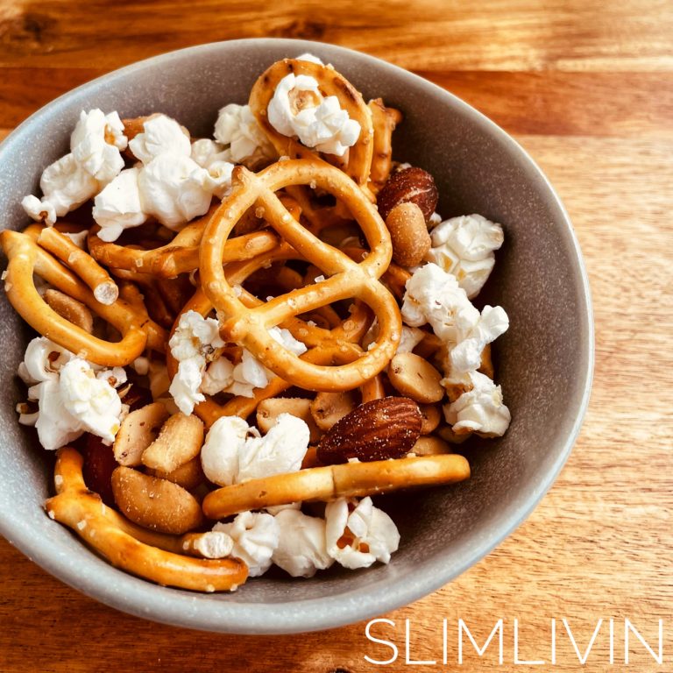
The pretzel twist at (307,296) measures 4.5 centimeters across.
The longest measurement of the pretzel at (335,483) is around 4.8 centimeters.
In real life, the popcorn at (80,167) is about 2.7 centimeters long.
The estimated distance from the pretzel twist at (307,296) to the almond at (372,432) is 2.9 centimeters.
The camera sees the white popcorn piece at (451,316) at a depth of 23.3 centimeters.
